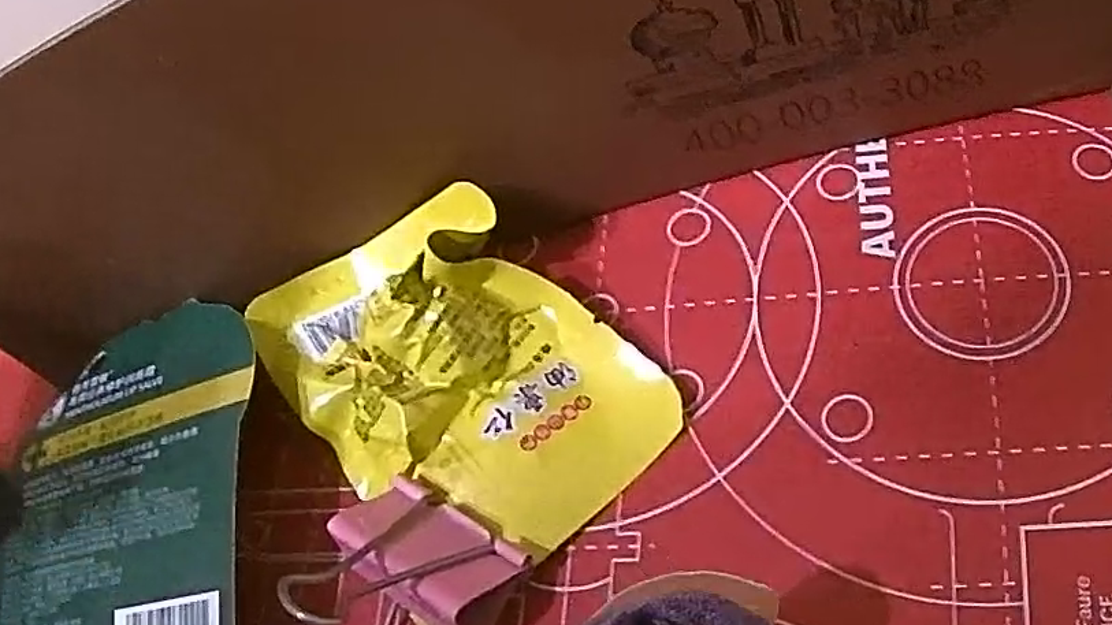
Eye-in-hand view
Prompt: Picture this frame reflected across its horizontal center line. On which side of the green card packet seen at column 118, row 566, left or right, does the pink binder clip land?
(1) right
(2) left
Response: (1)

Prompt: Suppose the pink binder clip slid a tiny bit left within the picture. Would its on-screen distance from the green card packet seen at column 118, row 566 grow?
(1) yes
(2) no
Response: (2)

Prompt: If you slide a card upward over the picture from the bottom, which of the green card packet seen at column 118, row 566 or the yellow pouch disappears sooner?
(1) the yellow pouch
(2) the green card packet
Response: (2)

